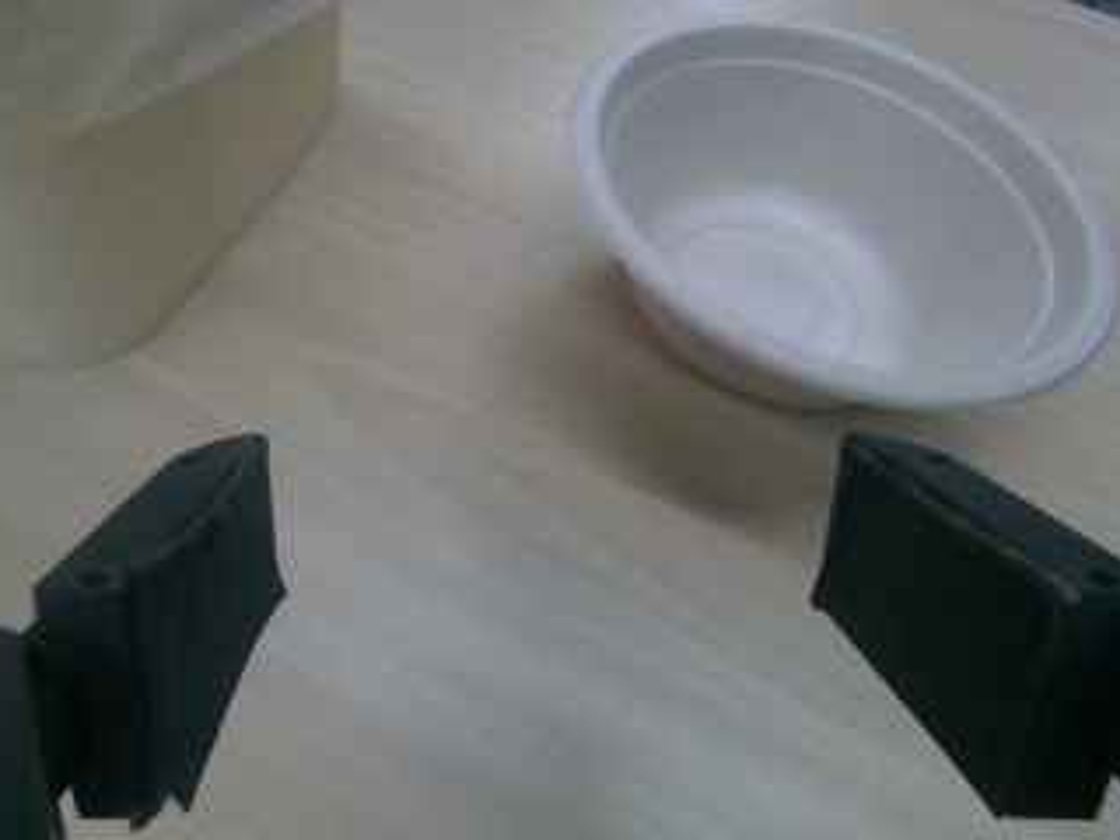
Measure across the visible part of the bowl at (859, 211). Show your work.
True span ~ 12.6 cm
Edge pixels: (583, 183), (1113, 264)
Apparent span = sqrt((1113 - 583)**2 + (264 - 183)**2) = 536 px
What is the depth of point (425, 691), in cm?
15.3
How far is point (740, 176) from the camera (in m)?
0.239
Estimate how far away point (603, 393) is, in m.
0.196
